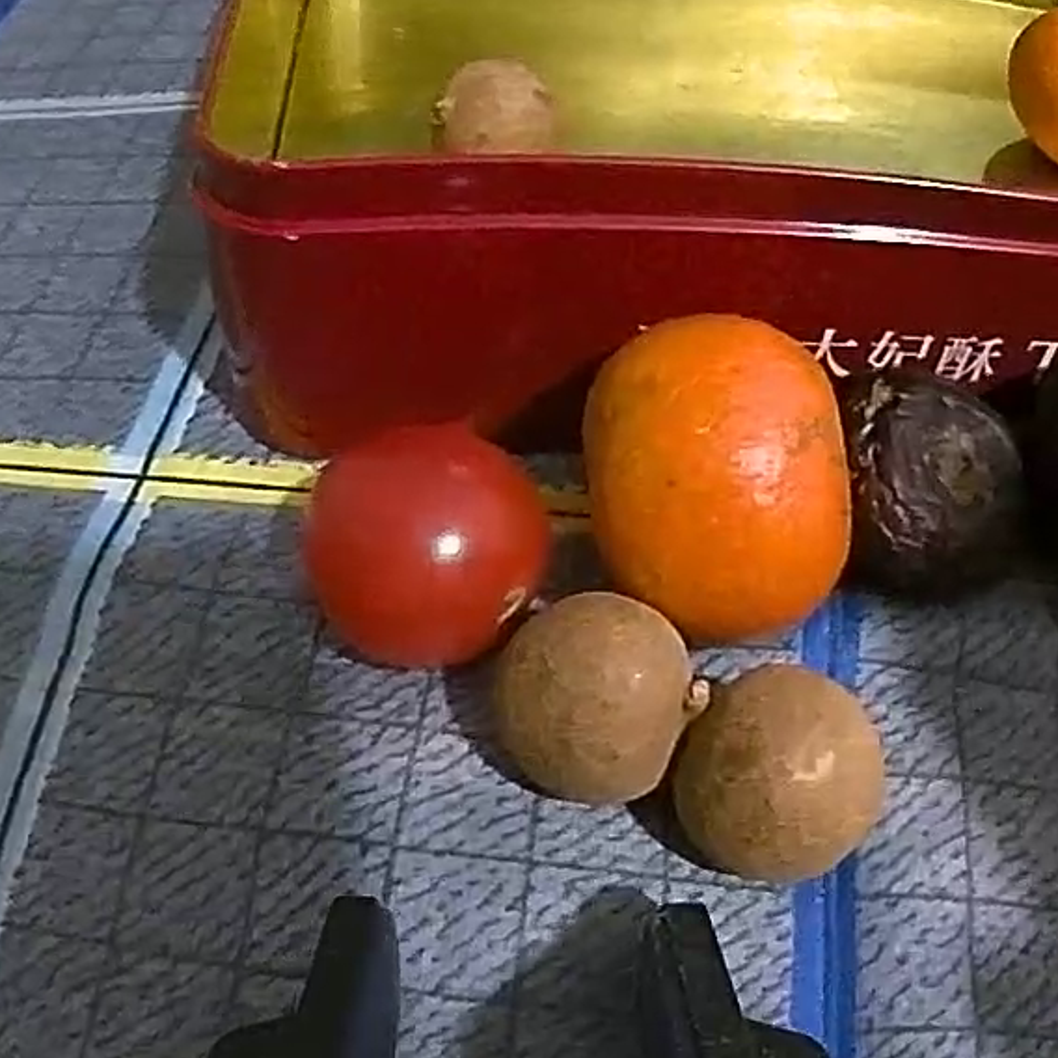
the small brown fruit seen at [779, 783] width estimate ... 2 cm
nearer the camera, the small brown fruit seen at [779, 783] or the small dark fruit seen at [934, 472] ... the small brown fruit
